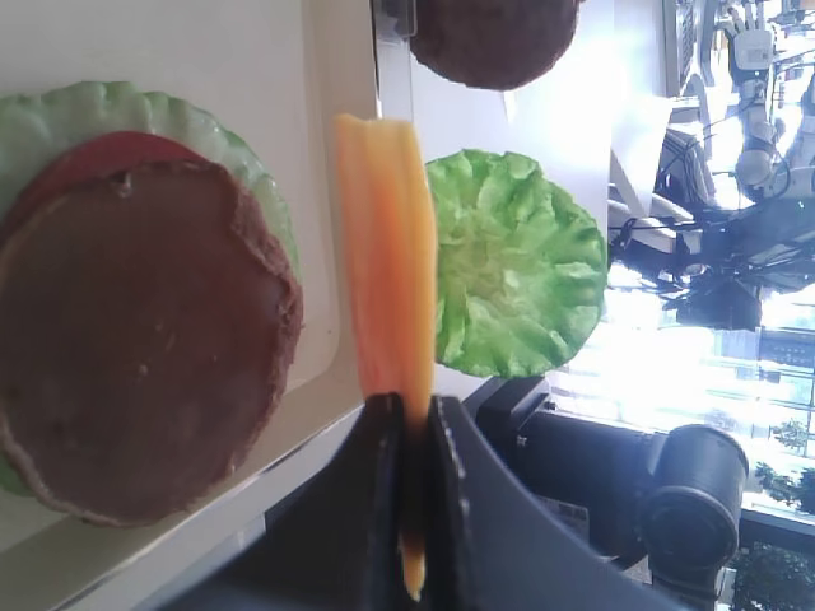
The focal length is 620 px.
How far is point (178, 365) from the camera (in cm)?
16.0
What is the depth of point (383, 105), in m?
0.292
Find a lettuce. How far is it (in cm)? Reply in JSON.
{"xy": [522, 251], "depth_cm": 29.8}
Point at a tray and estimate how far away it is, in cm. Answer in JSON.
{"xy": [273, 66], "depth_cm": 23.6}
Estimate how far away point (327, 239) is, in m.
0.271
